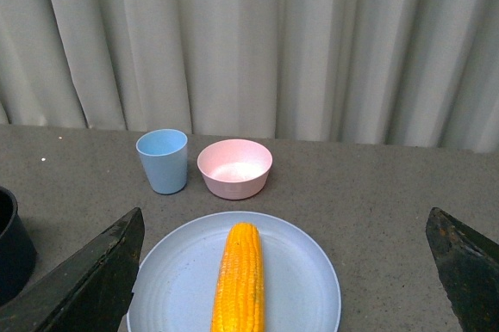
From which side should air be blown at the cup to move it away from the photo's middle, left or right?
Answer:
right
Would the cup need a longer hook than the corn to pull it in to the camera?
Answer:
yes
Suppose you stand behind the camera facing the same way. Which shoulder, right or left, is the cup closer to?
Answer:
left
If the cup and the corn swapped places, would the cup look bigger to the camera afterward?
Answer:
yes
